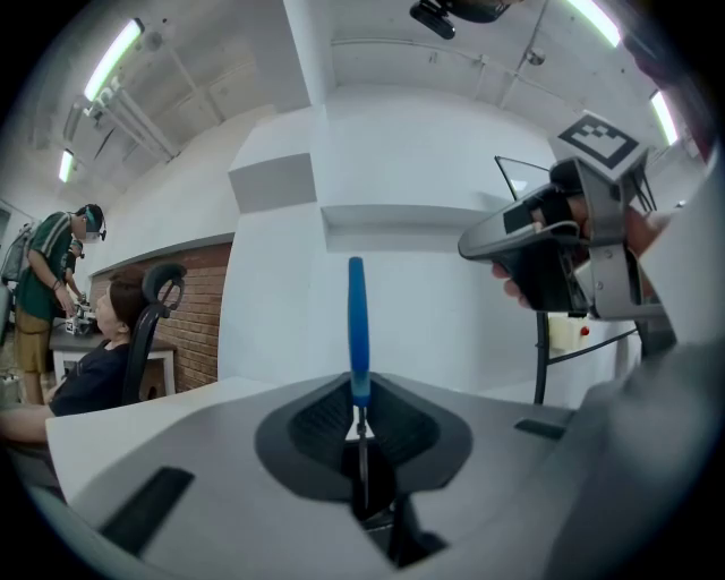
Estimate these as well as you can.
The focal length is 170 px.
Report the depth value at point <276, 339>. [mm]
The camera is 541 millimetres from point <276, 339>.
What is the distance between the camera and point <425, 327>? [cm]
Its depth is about 70.6 centimetres.
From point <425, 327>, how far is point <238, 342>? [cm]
I get 75.6 centimetres.
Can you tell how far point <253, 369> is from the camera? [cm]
51.8 centimetres or so.
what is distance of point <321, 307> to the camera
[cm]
67.7 centimetres.
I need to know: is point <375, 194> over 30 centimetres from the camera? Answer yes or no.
Yes
